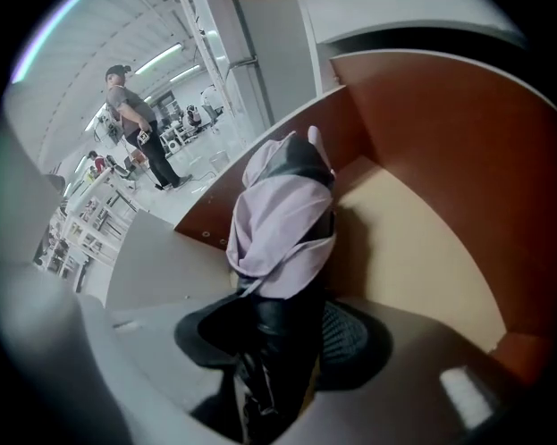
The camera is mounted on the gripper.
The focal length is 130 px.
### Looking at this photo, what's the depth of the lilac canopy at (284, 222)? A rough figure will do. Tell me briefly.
0.07 meters from the camera.

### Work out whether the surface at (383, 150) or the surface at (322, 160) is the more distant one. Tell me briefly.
The surface at (383, 150), it's more distant.

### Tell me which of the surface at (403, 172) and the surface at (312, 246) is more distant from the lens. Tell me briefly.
The surface at (403, 172) is more distant.

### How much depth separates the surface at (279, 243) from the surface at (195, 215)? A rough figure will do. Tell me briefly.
By about 0.08 meters.

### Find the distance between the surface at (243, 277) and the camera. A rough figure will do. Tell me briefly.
Somewhere near 0.07 meters.

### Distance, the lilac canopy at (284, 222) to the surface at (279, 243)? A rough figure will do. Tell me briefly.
I get 0.01 meters.

